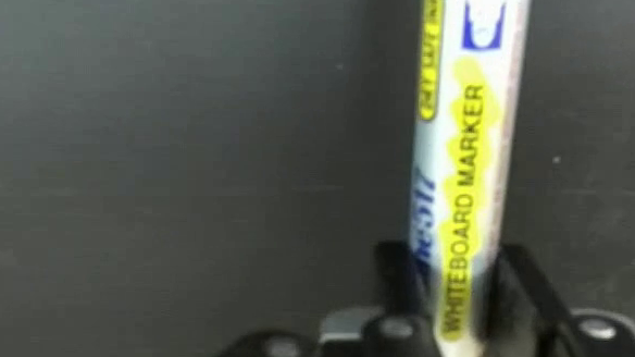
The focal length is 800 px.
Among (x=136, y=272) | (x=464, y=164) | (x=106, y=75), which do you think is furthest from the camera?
(x=136, y=272)

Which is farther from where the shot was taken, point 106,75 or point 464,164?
point 106,75

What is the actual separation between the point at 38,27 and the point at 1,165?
0.033 m

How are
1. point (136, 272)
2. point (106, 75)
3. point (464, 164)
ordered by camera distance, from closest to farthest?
point (464, 164) → point (106, 75) → point (136, 272)

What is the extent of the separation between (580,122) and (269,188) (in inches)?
2.88

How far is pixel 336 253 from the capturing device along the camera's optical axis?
19.4cm

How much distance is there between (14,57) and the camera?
0.168m

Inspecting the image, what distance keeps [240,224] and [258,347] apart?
0.072m

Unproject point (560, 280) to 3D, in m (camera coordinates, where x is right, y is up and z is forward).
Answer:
(0.062, -0.026, 0.202)

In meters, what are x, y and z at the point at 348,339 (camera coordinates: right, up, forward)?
(0.005, -0.027, 0.135)

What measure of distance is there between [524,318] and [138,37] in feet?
0.316

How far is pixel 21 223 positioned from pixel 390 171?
0.284ft

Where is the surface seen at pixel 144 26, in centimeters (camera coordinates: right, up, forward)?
(-3.6, 3.2, 16.8)

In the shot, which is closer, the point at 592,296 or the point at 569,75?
the point at 569,75

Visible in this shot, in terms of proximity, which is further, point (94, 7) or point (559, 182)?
point (559, 182)

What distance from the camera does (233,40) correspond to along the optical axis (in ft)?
0.558

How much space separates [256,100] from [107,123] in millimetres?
33

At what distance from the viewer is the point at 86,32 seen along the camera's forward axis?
16.7 centimetres

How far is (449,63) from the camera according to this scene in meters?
0.144

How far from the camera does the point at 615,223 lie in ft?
0.644

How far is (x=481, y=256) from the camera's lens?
160mm

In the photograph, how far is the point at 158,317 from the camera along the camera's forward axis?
7.79 inches

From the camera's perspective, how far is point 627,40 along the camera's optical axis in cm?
17.7
